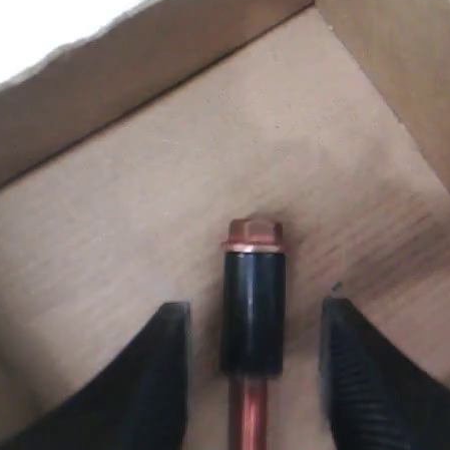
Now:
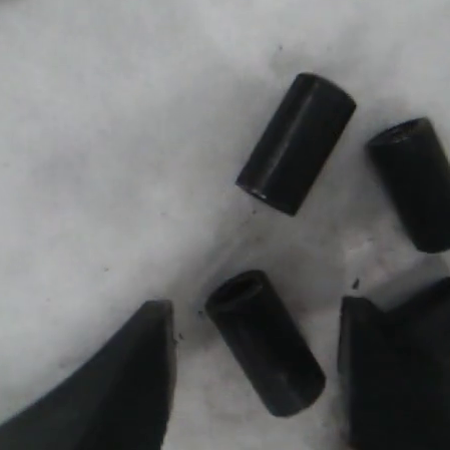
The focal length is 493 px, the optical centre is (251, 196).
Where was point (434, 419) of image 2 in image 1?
on the gripper
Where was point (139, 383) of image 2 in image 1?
on the gripper
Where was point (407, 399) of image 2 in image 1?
on the gripper
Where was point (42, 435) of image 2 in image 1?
on the gripper
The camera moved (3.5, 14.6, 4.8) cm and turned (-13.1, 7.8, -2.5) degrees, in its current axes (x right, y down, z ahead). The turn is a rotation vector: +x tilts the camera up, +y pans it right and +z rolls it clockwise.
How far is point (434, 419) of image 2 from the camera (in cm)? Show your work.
Same point in image 1: it moves with the camera, so can't triangulate
Depth: about 6.8 cm
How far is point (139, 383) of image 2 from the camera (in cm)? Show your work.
Same point in image 1: it moves with the camera, so can't triangulate
Depth: about 8.8 cm
